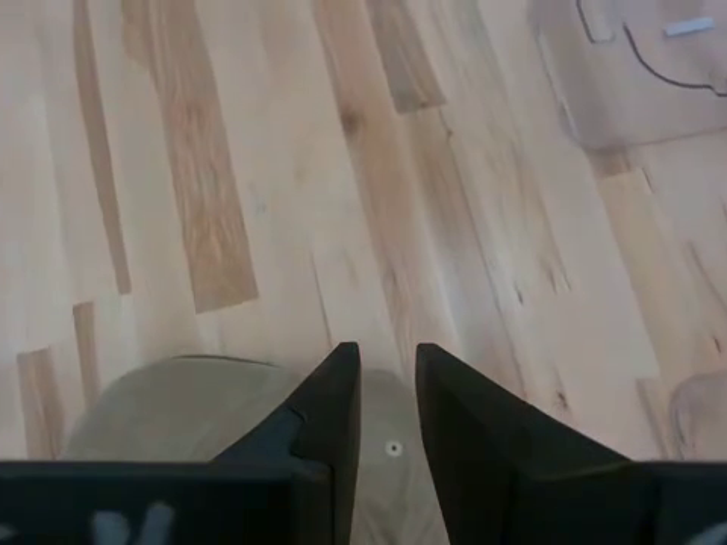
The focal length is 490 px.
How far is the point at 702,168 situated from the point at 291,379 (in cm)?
34.3

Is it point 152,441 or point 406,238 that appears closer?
point 152,441

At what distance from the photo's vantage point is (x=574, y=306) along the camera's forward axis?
0.36 m

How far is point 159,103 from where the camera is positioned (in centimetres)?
37.7

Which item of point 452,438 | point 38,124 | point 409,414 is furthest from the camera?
point 38,124

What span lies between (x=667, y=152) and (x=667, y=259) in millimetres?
84

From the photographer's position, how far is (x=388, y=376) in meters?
0.34

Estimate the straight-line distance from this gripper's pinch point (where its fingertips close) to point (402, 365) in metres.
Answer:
0.24

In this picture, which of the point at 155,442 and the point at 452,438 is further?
the point at 155,442

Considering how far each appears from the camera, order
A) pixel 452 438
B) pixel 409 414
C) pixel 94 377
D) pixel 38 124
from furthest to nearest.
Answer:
pixel 38 124 > pixel 94 377 > pixel 409 414 > pixel 452 438

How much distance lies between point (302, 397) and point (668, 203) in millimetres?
387

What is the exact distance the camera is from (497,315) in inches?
13.97

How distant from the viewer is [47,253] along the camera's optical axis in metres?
0.35

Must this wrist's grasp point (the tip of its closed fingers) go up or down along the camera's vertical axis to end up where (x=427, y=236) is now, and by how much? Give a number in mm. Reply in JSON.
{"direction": "up", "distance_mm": 46}

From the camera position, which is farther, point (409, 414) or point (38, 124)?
point (38, 124)

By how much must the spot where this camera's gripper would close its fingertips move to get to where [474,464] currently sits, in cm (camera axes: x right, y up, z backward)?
(1.1, -0.9, 3.6)

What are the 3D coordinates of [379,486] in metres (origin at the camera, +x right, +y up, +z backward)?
(0.008, -0.107, -0.245)

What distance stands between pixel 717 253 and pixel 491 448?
0.39 metres

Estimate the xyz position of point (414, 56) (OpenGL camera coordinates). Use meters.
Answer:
(0.040, 0.170, -0.391)

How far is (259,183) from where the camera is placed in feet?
1.21

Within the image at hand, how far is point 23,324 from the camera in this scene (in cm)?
34.1

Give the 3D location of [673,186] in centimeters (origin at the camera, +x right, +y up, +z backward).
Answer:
(23.2, 6.4, -37.7)

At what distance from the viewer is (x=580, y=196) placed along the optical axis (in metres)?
0.37

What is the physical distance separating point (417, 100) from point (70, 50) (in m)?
0.28

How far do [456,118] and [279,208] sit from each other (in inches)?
5.99

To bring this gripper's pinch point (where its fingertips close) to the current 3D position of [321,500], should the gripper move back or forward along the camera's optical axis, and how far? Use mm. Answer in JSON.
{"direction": "back", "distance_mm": 59}

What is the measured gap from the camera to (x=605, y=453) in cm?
6.3
